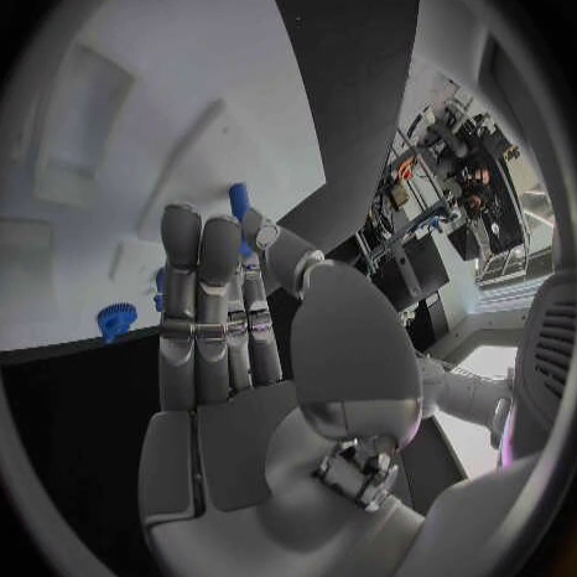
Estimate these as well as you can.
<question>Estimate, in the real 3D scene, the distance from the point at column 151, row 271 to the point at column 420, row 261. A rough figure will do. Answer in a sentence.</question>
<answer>That's roughly 1304 millimeters.</answer>
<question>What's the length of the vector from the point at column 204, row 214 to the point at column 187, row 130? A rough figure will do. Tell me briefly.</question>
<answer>About 71 millimeters.</answer>
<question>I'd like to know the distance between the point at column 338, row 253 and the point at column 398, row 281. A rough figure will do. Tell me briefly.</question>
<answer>Around 498 millimeters, point to point.</answer>
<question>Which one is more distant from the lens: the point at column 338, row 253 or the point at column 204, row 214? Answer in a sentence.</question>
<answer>The point at column 338, row 253, it's more distant.</answer>
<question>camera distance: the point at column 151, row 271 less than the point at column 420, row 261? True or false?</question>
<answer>true</answer>
